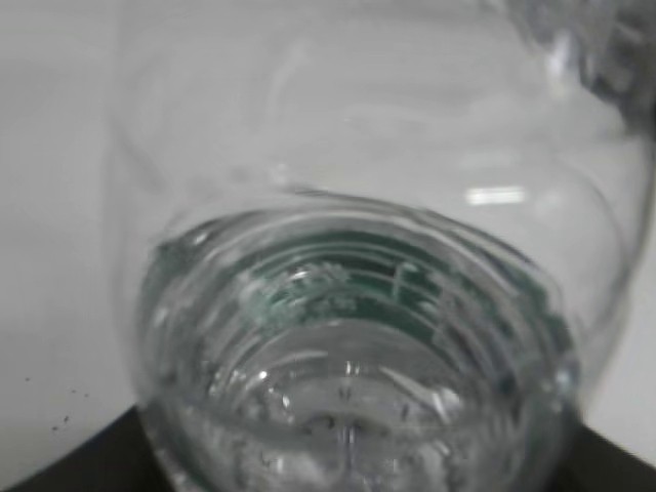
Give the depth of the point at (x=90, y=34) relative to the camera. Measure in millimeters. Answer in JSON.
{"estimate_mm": 397}
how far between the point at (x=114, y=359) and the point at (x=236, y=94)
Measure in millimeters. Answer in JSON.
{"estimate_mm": 197}
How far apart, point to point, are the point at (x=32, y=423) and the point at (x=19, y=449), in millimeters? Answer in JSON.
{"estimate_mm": 8}
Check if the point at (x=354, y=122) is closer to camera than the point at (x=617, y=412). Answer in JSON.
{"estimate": false}
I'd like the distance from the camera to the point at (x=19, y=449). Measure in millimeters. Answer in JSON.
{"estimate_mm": 146}
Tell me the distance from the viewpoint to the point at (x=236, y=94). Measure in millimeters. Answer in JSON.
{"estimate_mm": 321}
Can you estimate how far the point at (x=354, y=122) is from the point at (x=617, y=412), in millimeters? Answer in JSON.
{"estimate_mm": 205}
